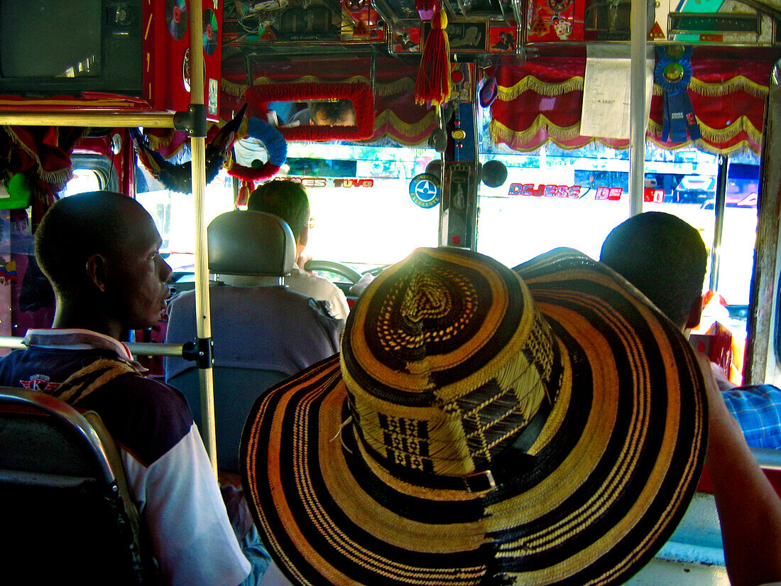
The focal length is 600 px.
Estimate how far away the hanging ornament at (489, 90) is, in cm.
419.3
